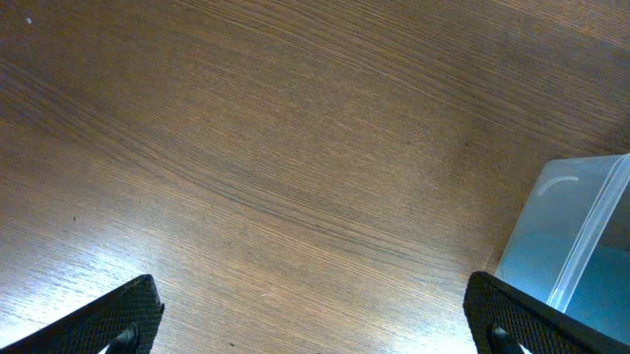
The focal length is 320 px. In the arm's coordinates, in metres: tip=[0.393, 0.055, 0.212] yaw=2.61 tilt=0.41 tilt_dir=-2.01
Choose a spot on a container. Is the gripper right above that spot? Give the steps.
Container: at (565, 260)
Spot straight below the gripper: (323, 201)
Error right in the picture ≈ 0.162 m
Error up in the picture ≈ -0.024 m
Picture right, in the arm's axes = (cos(yaw), sin(yaw)) = (cos(2.61), sin(2.61)) = (-0.862, 0.507)
Picture up, in the arm's axes = (-sin(yaw), cos(yaw)) = (-0.507, -0.862)
Move = error right * picture right + error up * picture up = 0.162 * (-0.862, 0.507) + (-0.024) * (-0.507, -0.862) = (-0.127, 0.103) m
Target = tip + move = (0.393, 0.055) + (-0.127, 0.103) = (0.266, 0.158) m
Length of the move = sqrt((-0.127)^2 + 0.103^2) = 0.164 m
Lined up (within 0.02 m)? 0.164 >= 0.02, so no
